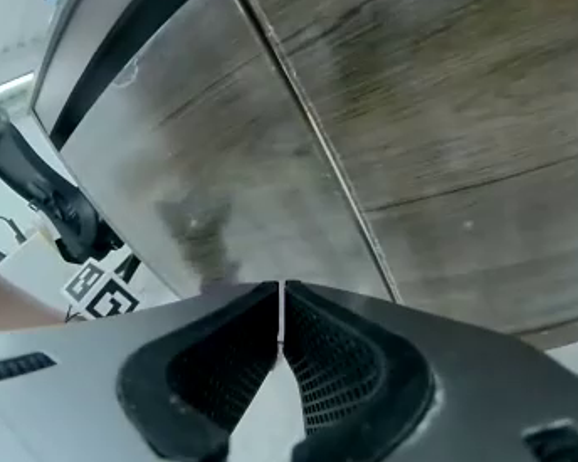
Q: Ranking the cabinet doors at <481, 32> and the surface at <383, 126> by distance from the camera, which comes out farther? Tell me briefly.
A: the surface at <383, 126>
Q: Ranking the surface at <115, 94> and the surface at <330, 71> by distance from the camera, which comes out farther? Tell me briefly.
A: the surface at <115, 94>
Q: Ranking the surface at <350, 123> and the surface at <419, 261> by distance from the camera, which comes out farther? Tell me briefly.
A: the surface at <419, 261>
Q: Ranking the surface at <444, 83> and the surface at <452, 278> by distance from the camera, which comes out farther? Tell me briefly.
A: the surface at <452, 278>
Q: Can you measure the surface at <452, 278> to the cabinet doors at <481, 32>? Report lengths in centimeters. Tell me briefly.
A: Approximately 20.0 centimetres.
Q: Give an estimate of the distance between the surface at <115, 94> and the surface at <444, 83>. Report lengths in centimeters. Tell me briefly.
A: Approximately 26.6 centimetres.
